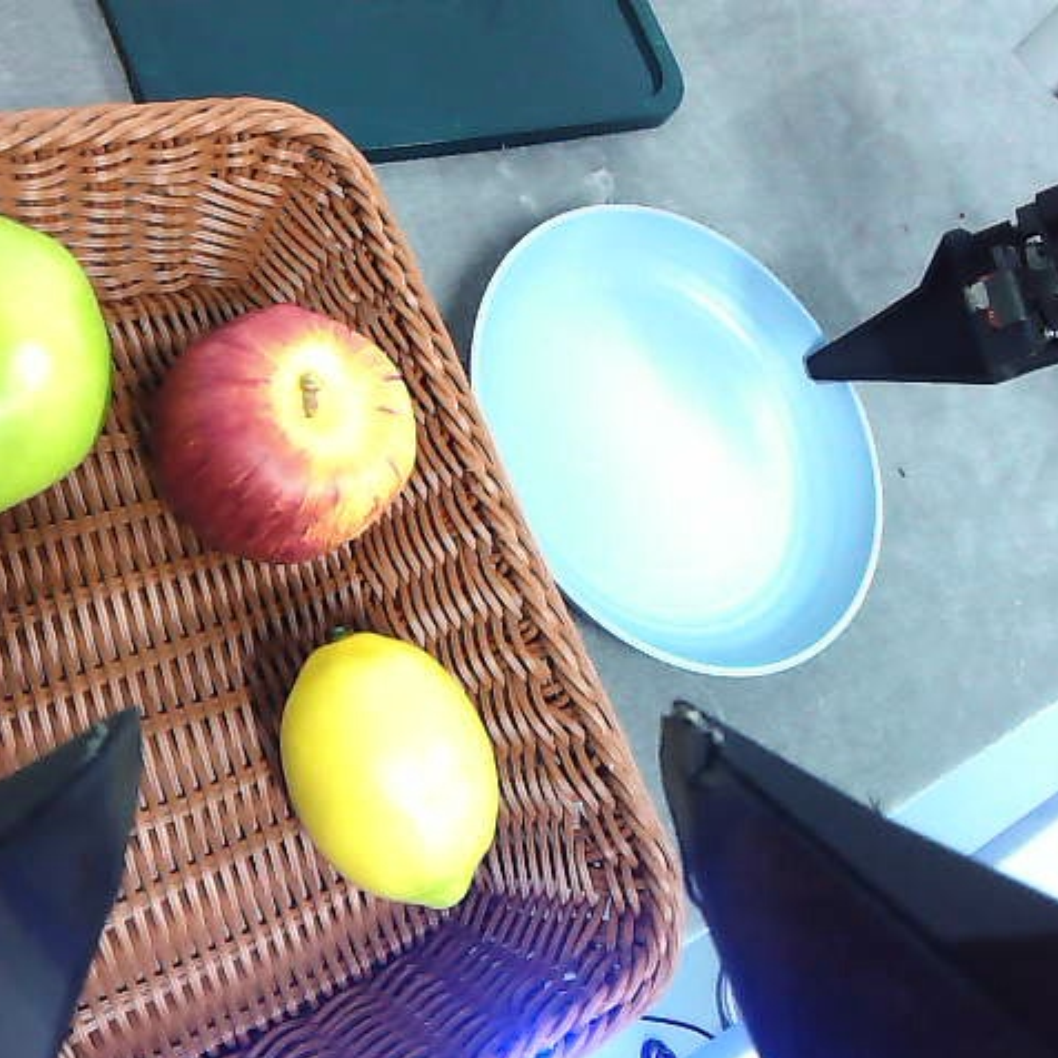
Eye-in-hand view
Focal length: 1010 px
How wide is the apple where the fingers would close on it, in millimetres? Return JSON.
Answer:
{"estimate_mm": 74}
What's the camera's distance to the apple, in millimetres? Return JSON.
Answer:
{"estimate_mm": 266}
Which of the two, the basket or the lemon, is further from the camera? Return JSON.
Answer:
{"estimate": "basket"}
